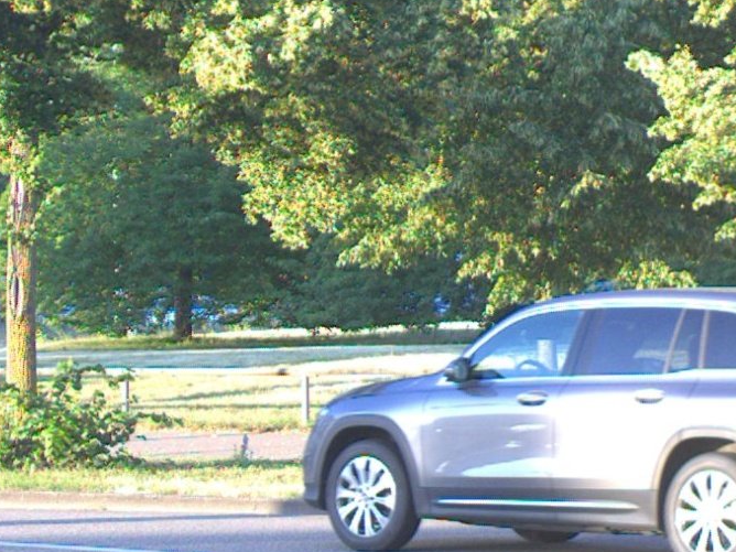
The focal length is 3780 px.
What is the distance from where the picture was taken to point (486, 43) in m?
33.2

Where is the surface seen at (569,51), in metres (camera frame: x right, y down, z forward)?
(2.16, -2.40, 40.61)

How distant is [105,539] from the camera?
2489cm

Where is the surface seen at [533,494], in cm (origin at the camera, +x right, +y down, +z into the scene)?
(100, 131, 2279)

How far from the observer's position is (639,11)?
3814cm

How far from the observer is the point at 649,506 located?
21.9 meters

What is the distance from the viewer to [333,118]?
33.4 metres

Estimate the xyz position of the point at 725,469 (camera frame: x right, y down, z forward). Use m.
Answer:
(2.07, 1.12, 21.91)

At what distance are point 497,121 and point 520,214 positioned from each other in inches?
39.1

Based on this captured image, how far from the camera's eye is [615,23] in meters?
37.7

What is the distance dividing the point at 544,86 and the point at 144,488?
9911 mm

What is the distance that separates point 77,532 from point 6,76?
9.07 m

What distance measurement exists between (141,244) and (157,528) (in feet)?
173

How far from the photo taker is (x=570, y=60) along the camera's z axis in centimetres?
4046

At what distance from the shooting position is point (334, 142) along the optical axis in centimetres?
3438

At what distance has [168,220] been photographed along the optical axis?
77.7 metres
